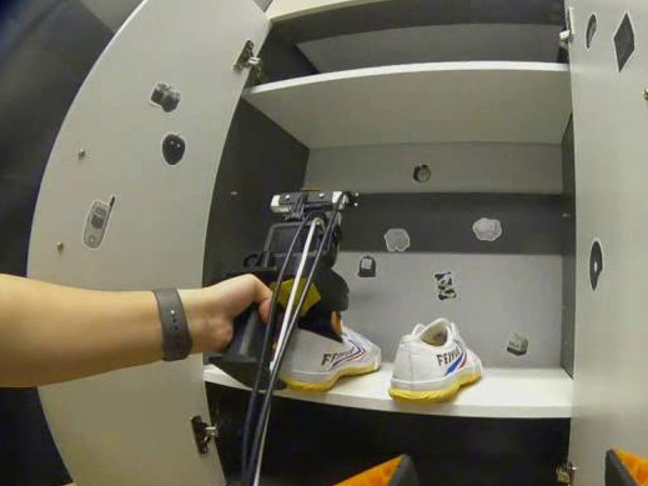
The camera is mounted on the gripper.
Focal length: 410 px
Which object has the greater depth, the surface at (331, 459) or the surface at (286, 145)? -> The surface at (286, 145) is further.
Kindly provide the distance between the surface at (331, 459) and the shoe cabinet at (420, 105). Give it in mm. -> About 668 millimetres, straight-line.
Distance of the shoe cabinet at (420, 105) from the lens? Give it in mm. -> Roughly 576 millimetres.
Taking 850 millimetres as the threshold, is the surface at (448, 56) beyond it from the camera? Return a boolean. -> false
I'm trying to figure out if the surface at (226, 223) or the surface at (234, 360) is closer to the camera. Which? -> The surface at (234, 360) is closer to the camera.
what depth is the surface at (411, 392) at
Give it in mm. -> About 368 millimetres from the camera.
